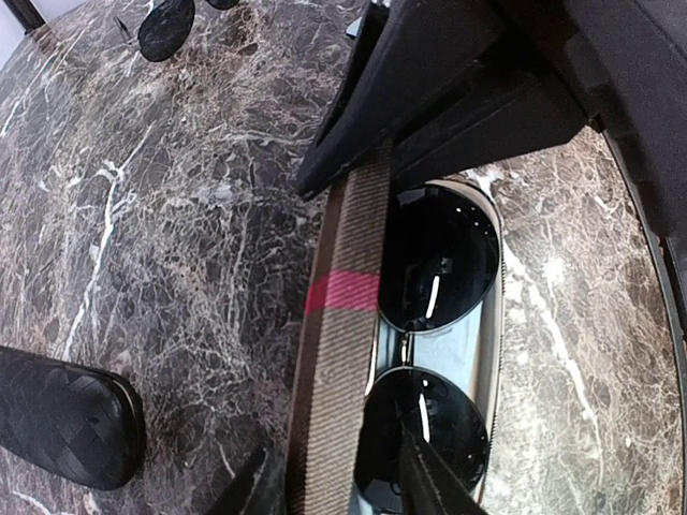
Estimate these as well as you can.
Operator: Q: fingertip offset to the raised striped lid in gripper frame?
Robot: left 0.001 m, up 0.039 m, forward 0.010 m
